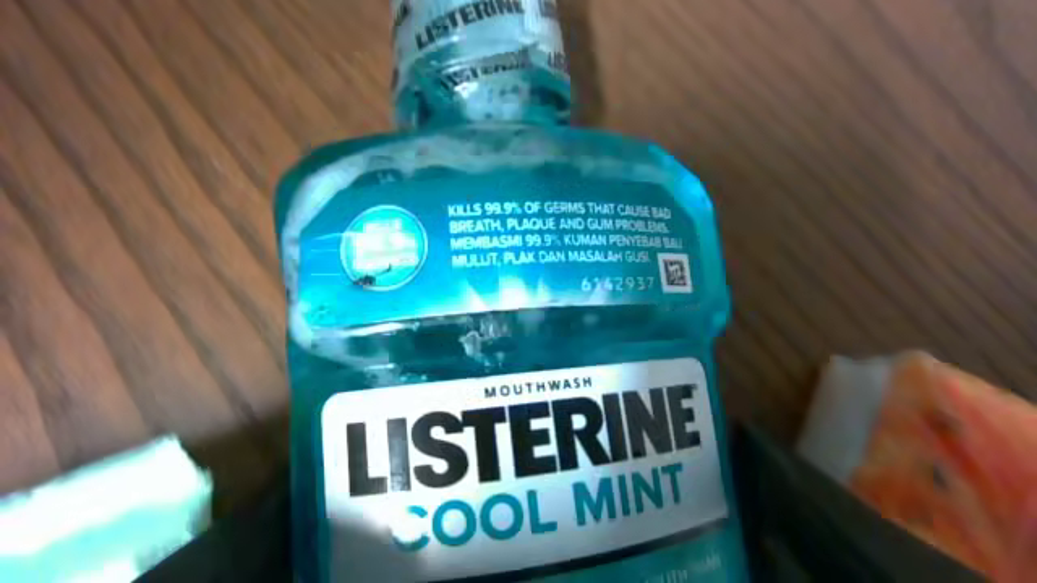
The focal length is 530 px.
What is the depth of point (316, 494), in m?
0.067
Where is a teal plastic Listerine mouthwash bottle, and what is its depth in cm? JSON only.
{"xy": [509, 305], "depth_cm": 6.8}
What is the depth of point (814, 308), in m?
0.116
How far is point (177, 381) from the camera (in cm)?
10.3
